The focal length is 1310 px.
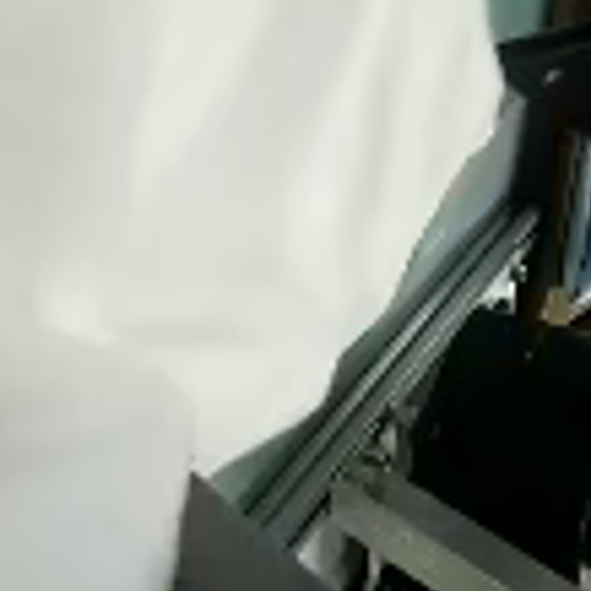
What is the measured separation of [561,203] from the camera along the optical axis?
2.068 feet

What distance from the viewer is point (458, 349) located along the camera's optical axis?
0.569 meters

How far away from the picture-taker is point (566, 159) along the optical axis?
62.5 cm

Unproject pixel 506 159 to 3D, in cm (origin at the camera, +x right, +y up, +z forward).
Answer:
(9.2, 6.0, 58.6)

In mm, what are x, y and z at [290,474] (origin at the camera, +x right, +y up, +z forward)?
(-2, -60, 442)

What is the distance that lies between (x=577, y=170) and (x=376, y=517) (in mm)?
229

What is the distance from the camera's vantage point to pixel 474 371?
0.559 m

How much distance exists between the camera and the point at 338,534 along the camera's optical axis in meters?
0.502

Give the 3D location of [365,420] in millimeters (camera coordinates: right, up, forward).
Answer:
(26, -47, 493)

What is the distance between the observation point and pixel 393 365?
509 mm

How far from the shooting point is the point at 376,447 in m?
0.509

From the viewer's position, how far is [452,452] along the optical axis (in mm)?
553

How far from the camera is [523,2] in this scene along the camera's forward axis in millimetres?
537
